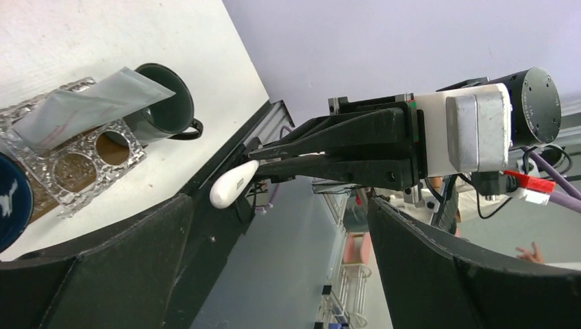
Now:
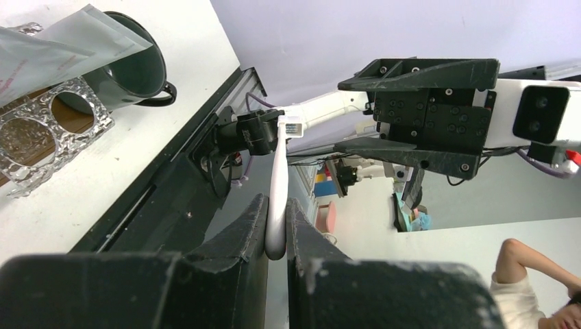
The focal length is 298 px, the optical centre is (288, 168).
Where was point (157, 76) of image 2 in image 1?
[186, 115]
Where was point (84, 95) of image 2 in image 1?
[123, 133]
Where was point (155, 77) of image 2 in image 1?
[183, 116]
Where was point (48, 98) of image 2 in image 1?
[94, 136]
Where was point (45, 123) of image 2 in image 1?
[90, 157]
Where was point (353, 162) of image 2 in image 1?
[385, 192]
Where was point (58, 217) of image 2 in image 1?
hidden
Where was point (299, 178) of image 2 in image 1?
[326, 206]
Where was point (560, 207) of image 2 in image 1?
out of view
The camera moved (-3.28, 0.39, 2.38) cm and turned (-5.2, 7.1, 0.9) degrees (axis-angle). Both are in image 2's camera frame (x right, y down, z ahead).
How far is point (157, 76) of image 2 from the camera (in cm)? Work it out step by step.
Same point in image 1: (186, 115)
Lens distortion: small
Corrected for the turn = (186, 115) rotated by (5.2, -7.1, -0.9) degrees = (139, 85)
Disparity in x = 139 − 157 = -18 px
Pixels from centre = 139 − 288 = -149 px
Depth = (focal length × move right − pixels from centre × move ahead) ÷ disparity = (298 × (-3.28) − (-149) × 2.38) ÷ (-18) = (-977.44 − (-354.62)) ÷ (-18) = -622.82 ÷ (-18) = 34.6 cm
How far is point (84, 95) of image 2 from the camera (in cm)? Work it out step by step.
Same point in image 1: (123, 133)
Lens distortion: small
Corrected for the turn = (123, 133) rotated by (5.2, -7.1, -0.9) degrees = (67, 104)
Disparity in x = 67 − 84 = -17 px
Pixels from centre = 67 − 288 = -221 px
Depth = (focal length × move right − pixels from centre × move ahead) ÷ disparity = (298 × (-3.28) − (-221) × 2.38) ÷ (-17) = (-977.44 − (-525.98)) ÷ (-17) = -451.46 ÷ (-17) = 26.6 cm
